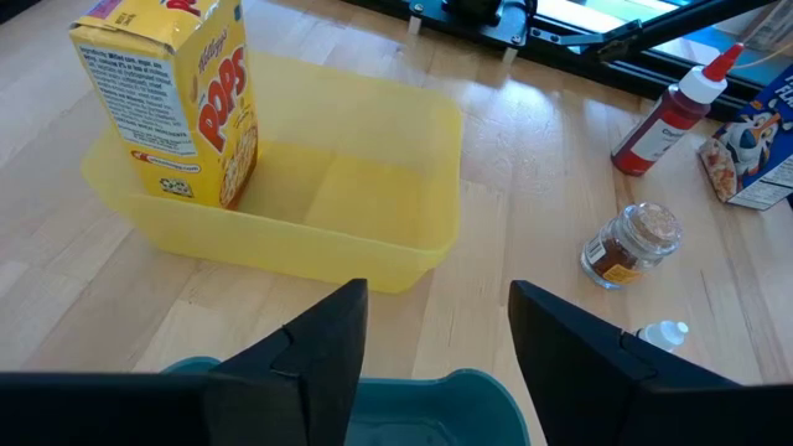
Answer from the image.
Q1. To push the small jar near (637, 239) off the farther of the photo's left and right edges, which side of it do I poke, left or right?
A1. Right

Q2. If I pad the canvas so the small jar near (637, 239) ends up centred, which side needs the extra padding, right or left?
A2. Right

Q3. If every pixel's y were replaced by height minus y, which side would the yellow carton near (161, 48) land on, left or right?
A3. Left

